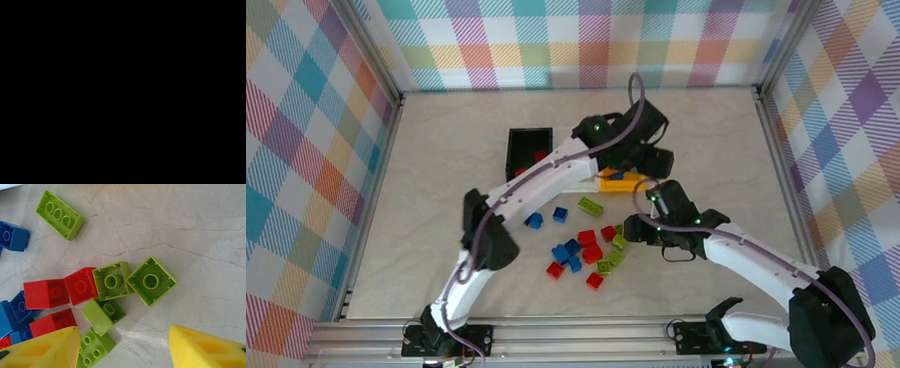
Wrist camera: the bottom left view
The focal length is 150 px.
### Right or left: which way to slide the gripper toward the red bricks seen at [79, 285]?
Hmm, left.

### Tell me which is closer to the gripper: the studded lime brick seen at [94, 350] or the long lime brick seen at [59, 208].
the studded lime brick

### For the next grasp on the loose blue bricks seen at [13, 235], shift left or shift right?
Left for the loose blue bricks seen at [13, 235].

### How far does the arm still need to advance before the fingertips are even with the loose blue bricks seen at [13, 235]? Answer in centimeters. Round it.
That'd be 13 cm.

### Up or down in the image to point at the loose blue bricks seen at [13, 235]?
That's a move up.

